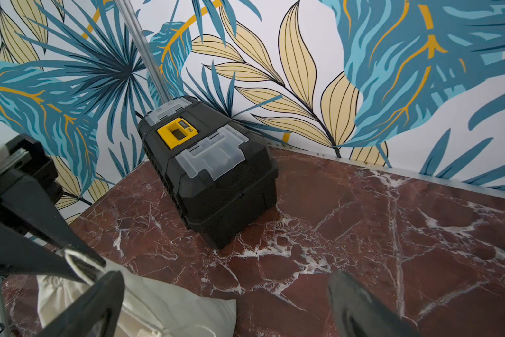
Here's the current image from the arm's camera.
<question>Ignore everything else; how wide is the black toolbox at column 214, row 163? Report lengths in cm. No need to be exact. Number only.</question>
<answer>22</answer>
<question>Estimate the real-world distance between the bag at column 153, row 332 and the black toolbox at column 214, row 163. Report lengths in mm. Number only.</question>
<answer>239</answer>
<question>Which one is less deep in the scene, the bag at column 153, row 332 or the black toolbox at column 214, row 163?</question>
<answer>bag</answer>
